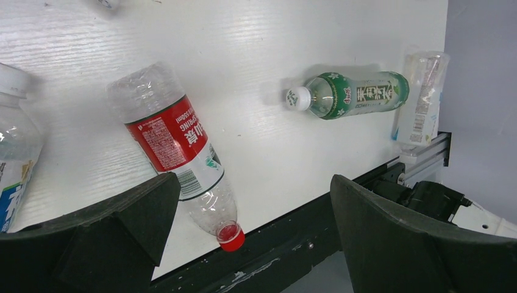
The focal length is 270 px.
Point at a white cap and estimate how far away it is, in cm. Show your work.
Position in the image: (299, 97)
Endpoints: (286, 98), (311, 98)
Apparent size = 311 − 286 = 25 px
Actual size ≈ 3.2 cm
Depth = focal length × actual size / apparent size = 270 × 3.2 / 25 = 34.6 cm
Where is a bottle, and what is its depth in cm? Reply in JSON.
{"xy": [147, 99], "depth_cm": 22.0}
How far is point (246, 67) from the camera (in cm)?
32.9
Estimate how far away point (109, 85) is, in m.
0.254
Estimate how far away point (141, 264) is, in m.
0.106
